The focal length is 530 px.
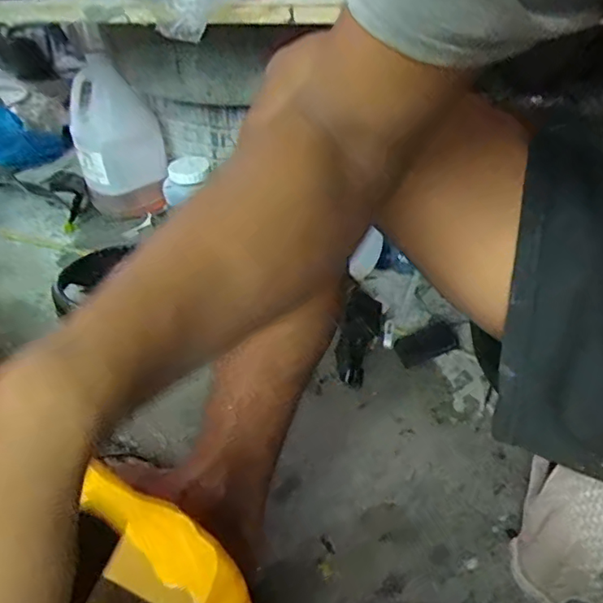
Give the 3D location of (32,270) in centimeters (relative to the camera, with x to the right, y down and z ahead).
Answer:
(-46.2, -5.4, 91.1)

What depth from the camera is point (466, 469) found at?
1.985ft

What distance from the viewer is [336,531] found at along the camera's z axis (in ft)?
1.818

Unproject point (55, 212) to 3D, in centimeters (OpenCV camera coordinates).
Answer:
(-46.9, -17.0, 101.1)

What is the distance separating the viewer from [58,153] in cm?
114.1

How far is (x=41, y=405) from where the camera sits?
0.509ft

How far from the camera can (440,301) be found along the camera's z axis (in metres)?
0.832

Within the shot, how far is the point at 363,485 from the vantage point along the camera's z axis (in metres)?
0.596

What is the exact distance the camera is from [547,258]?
1.254ft

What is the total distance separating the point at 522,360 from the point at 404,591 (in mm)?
266

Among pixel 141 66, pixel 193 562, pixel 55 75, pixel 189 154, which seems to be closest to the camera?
pixel 193 562

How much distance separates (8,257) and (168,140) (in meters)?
0.347

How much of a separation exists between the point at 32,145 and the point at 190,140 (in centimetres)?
36.6

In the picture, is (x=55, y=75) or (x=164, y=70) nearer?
(x=164, y=70)

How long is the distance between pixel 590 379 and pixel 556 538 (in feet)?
0.574

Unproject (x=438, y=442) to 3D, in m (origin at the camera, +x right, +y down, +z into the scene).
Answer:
(0.165, 0.170, 0.638)

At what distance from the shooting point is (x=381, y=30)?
24.0cm

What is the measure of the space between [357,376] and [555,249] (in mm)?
367

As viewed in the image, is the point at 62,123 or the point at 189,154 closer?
the point at 189,154

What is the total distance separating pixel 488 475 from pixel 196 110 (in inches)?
29.08

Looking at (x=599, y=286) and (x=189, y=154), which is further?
(x=189, y=154)

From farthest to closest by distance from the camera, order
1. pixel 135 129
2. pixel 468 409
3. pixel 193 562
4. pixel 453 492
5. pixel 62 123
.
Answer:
pixel 62 123 > pixel 135 129 > pixel 468 409 > pixel 453 492 > pixel 193 562

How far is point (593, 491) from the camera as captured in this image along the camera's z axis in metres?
0.415
